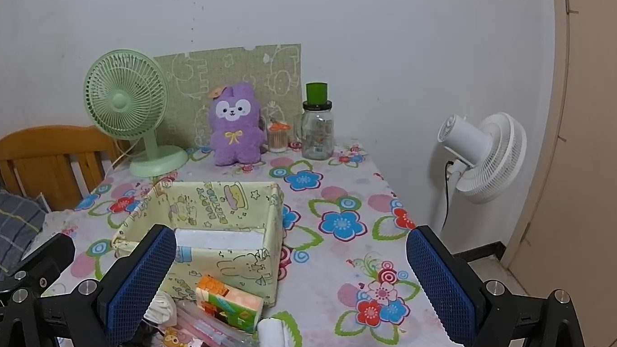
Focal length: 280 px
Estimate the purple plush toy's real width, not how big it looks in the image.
13.0 cm
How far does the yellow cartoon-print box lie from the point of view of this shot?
43.4 cm
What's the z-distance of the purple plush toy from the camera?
69.0 cm
